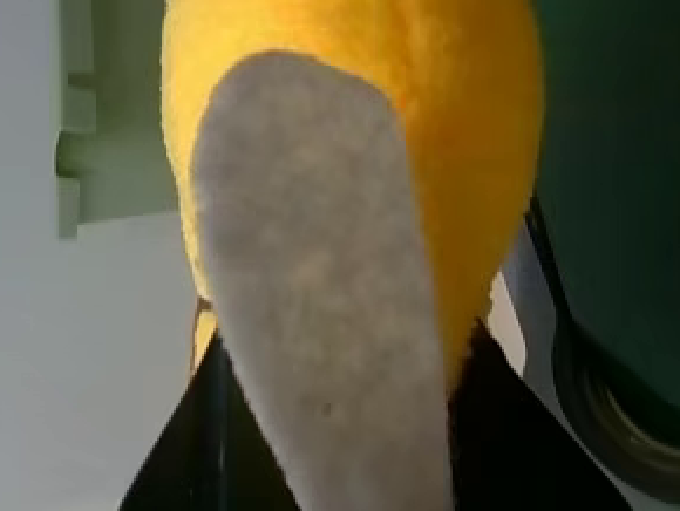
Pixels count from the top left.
(1) Which sits closer to the camera, the surface at (324,212) or the surface at (73,191), in this frame?
Solution: the surface at (324,212)
(2) Find the distance between the surface at (336,329) and the camera. Use centimetres.
Solution: 5.9 cm
(3) In three-dimensional space, how far apart are the surface at (73,191) and the surface at (669,495) in centimetres?
Solution: 43.4 cm
